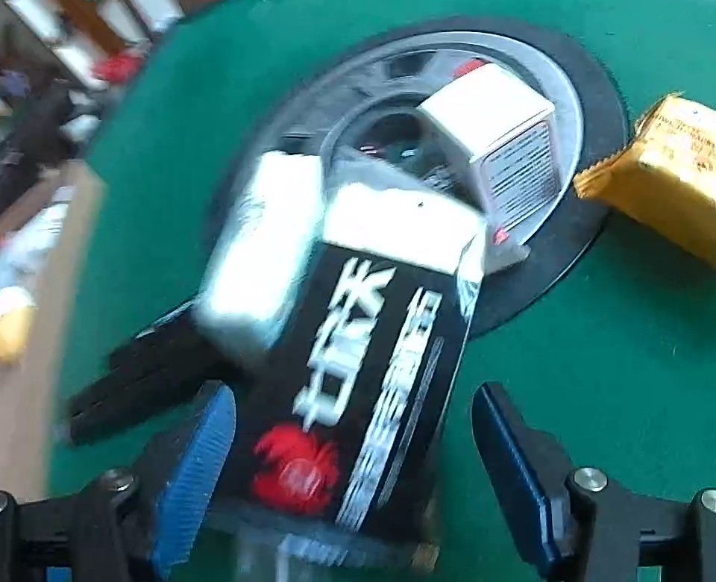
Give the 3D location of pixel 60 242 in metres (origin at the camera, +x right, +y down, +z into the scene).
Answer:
(-0.238, -0.036, 0.312)

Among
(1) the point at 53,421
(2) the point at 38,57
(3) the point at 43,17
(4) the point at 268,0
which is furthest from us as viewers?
(2) the point at 38,57

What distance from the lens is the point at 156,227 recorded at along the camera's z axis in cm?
29.4

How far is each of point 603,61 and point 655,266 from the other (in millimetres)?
120

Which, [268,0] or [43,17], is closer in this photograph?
[268,0]

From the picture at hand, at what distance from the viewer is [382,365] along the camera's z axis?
11.8cm

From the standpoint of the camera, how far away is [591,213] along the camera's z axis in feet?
0.506

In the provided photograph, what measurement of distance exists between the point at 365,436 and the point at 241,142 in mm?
241

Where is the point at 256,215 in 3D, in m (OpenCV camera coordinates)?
(-0.028, -0.021, 0.124)

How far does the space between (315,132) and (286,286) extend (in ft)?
0.536

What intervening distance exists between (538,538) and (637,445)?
0.070 meters

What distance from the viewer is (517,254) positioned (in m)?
0.160

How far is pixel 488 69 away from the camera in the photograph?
14.5 centimetres

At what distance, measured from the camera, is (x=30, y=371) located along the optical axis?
24.6cm

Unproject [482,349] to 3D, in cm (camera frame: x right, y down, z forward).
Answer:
(4.2, 2.0, 15.2)

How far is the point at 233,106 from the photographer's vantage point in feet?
1.091

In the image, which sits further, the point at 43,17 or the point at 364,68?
the point at 43,17

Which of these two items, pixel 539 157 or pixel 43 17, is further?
pixel 43 17

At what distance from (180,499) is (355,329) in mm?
63

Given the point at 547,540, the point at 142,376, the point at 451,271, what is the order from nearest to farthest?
the point at 547,540, the point at 451,271, the point at 142,376

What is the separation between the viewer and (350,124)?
0.804 ft

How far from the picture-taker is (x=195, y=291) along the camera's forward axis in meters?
0.238
